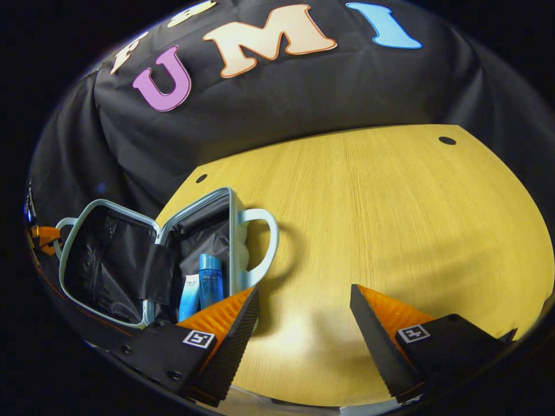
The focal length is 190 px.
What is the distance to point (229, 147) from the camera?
0.697m

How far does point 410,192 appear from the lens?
0.948 ft

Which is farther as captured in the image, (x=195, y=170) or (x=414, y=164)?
(x=195, y=170)

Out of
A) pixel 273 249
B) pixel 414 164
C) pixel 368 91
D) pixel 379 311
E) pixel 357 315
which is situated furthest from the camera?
pixel 368 91

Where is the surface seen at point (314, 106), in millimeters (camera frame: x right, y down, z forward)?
(106, -372, 507)

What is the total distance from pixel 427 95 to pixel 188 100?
2.792ft

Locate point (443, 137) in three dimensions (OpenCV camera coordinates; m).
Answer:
(0.499, -0.260, 0.357)

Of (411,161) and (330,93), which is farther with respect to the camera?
(330,93)

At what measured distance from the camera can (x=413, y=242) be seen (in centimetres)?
22.3

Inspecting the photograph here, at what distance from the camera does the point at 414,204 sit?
0.877 ft

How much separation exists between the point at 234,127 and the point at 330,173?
1.393 ft

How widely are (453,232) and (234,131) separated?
72.7 centimetres

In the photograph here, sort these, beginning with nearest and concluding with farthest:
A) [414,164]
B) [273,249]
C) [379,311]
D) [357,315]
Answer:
[379,311], [357,315], [273,249], [414,164]

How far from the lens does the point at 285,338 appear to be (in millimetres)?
203

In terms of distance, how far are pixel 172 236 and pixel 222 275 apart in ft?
0.721

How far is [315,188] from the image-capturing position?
1.325ft

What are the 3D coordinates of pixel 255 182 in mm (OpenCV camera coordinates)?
(-62, -80, 516)

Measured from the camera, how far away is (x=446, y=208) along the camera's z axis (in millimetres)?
229

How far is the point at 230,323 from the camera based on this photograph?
0.294 ft

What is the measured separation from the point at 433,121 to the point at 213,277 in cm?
83.3

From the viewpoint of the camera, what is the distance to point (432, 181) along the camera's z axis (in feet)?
0.927

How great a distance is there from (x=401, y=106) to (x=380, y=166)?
1.060 feet

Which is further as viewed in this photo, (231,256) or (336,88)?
(336,88)
